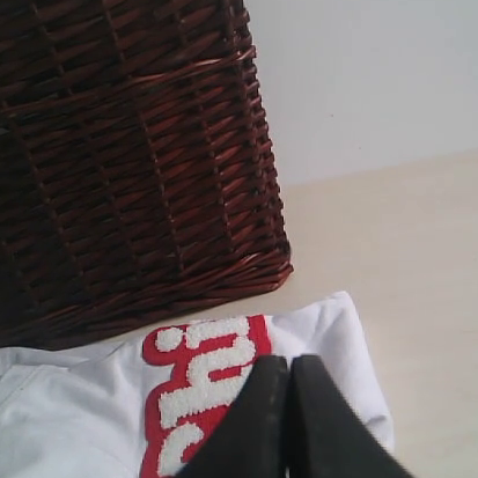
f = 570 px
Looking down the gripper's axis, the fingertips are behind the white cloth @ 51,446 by 18.3 cm.
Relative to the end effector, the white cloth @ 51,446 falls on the left.
